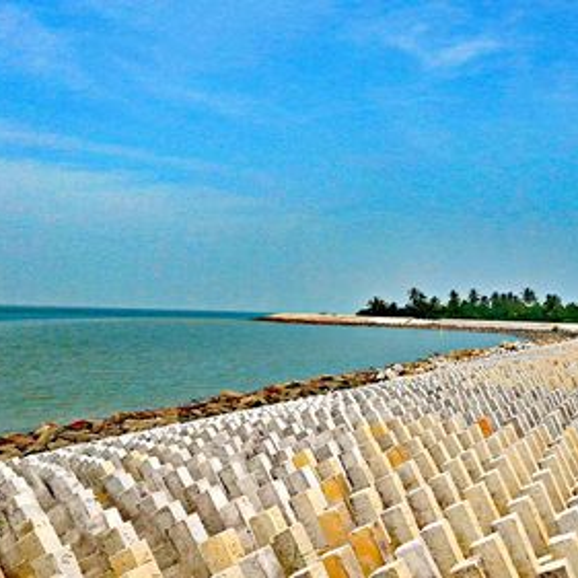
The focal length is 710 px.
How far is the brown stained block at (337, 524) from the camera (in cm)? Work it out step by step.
Edges: (329, 508), (341, 545)
Actual size ≈ 15.7 cm
Apparent size = √((341 - 329)² + (545 - 508)²) = 39 px
Distance = focal length × actual size / apparent size = 710 × 15.7 / 39 = 285.8 cm
